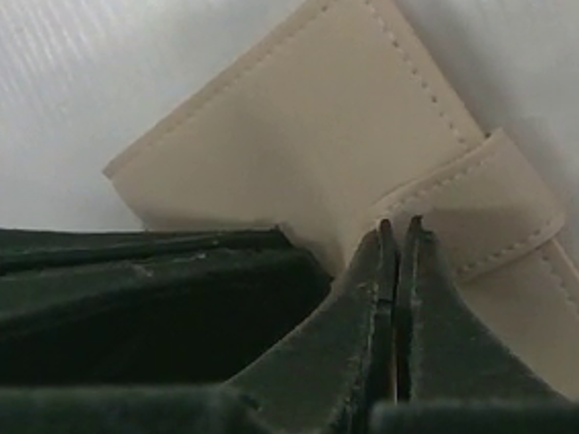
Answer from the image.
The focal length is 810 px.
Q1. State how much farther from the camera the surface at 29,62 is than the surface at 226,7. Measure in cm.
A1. Around 2.9 centimetres.

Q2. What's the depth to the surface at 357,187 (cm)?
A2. Around 15.5 centimetres.

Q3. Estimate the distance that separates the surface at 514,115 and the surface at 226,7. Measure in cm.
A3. Around 6.1 centimetres.

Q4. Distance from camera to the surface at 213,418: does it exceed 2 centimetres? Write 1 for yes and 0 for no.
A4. 1

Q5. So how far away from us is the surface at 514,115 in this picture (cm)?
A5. Around 14.0 centimetres.

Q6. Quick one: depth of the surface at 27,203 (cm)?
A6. Around 20.4 centimetres.

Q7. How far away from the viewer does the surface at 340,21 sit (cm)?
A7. Around 14.4 centimetres.

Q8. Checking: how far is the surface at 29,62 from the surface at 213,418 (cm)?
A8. Around 16.6 centimetres.

